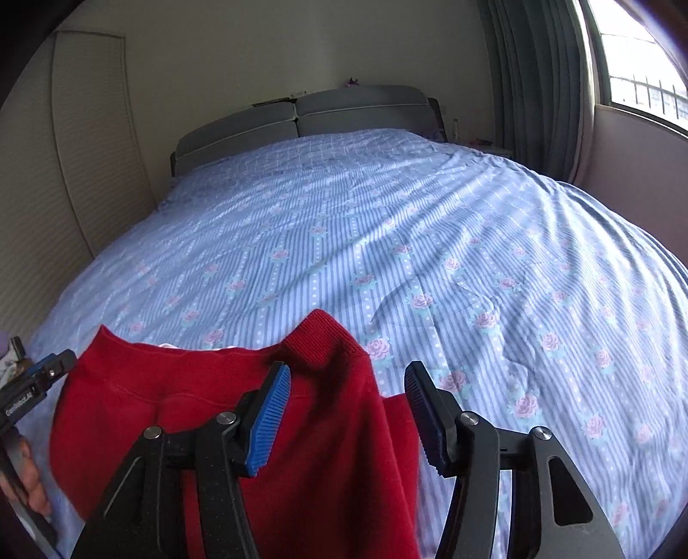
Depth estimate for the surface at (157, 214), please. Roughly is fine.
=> 93 cm.
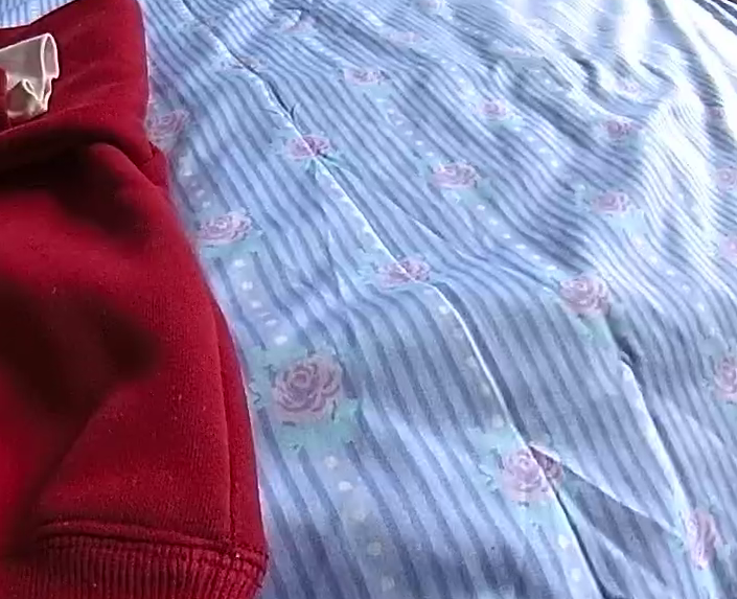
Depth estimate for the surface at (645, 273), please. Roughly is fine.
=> 23 cm.
